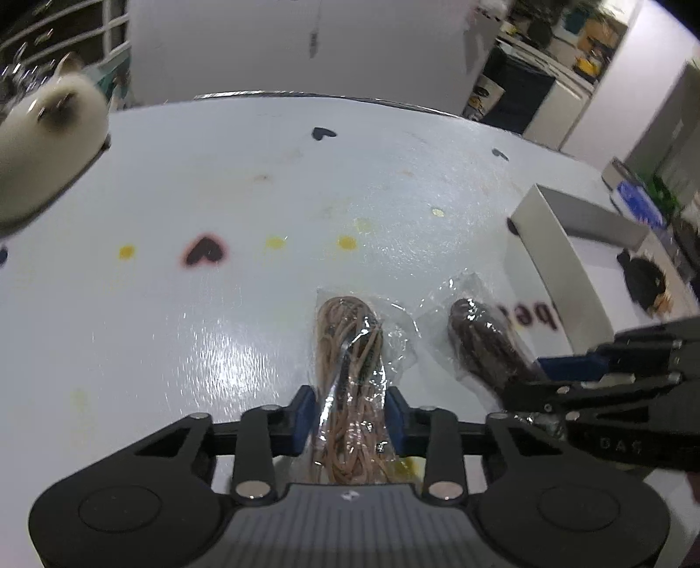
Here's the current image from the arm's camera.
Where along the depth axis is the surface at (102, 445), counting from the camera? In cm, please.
It's about 12.9 centimeters away.

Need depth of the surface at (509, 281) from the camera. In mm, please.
Roughly 254 millimeters.

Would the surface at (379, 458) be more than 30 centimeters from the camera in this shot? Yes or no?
No

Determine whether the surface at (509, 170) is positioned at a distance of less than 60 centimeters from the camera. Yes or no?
Yes

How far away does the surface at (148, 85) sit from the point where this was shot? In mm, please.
That's 659 millimeters.

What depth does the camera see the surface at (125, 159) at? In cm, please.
That's 23.9 centimeters.

